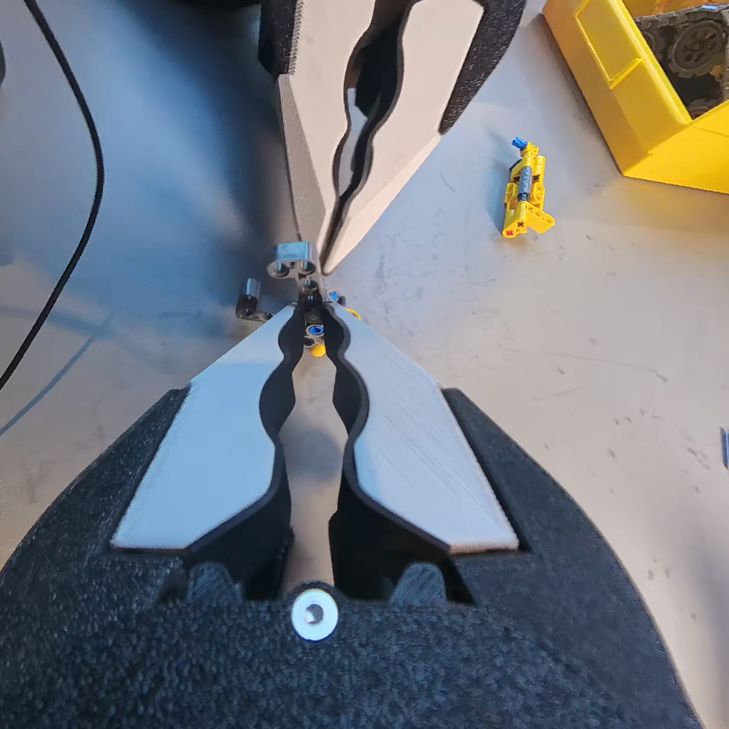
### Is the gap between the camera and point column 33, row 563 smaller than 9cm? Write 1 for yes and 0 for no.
1

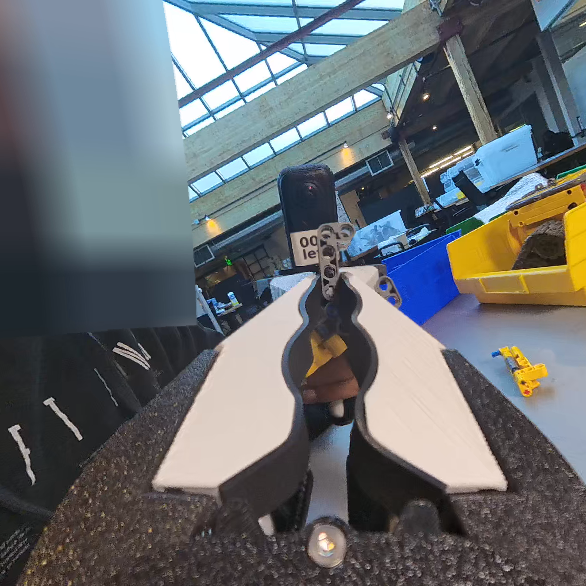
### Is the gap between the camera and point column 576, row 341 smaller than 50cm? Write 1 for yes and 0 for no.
1

